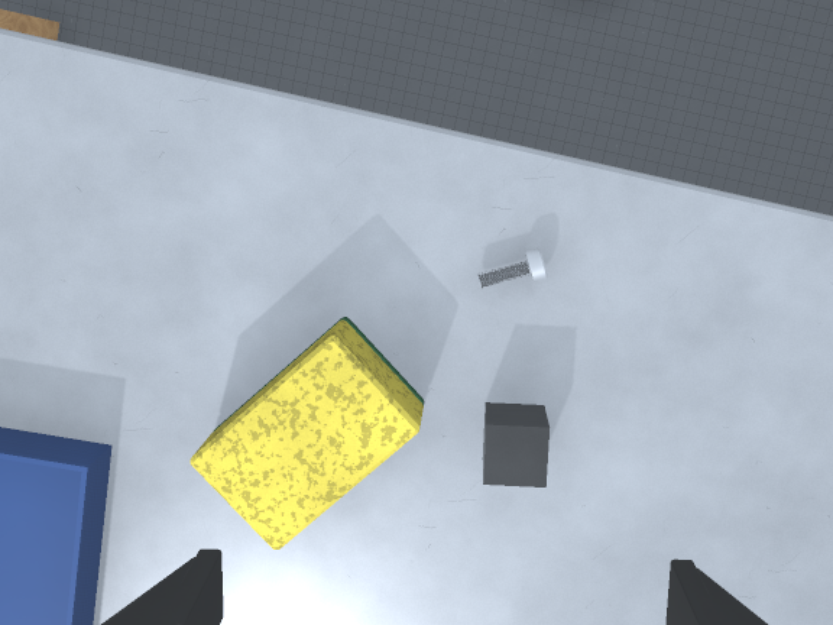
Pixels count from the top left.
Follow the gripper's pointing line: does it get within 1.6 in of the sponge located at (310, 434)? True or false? false
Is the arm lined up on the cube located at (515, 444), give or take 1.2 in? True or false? false
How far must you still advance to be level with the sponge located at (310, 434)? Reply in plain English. I'd say 7.5 in.
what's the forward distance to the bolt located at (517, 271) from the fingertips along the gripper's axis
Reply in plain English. Still 8.6 in.
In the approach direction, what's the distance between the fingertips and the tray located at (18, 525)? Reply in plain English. It's 8.9 in.
